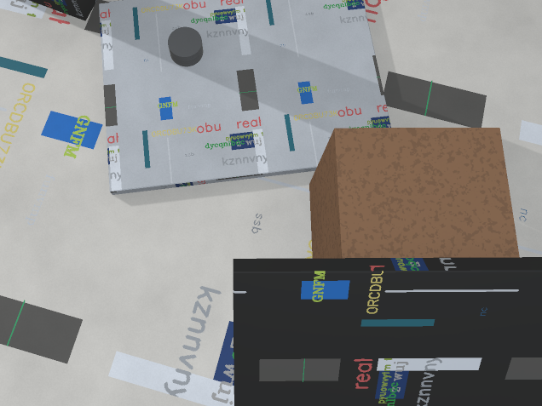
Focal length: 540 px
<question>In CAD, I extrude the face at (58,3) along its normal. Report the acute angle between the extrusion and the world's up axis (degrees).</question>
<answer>90</answer>
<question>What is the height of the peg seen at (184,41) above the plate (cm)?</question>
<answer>1.3</answer>
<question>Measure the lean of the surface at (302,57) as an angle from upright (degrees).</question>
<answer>90</answer>
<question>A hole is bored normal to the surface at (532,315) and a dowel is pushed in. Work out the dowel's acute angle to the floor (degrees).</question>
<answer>45</answer>
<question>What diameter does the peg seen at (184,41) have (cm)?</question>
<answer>2.2</answer>
